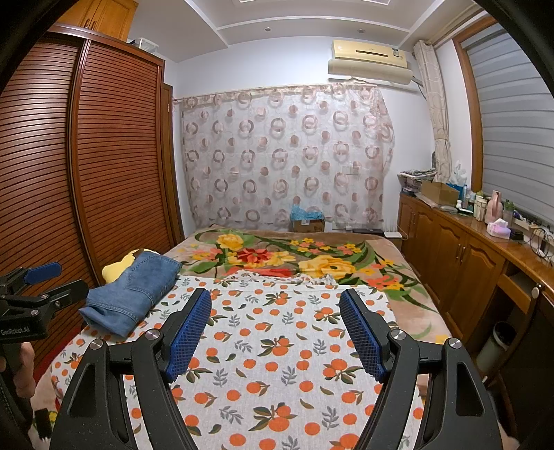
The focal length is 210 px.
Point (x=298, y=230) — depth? approx. 1.94 m
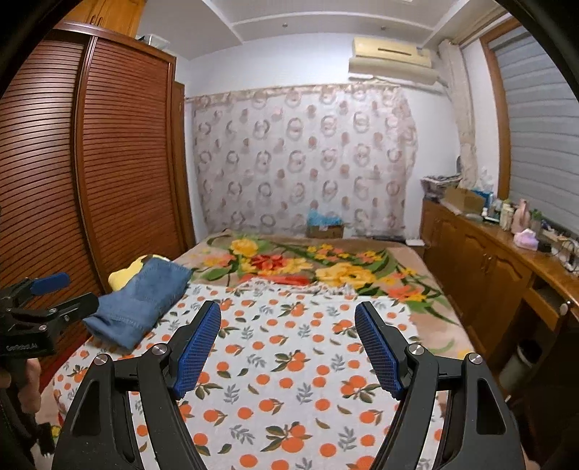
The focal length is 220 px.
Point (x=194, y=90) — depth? approx. 1.85 m
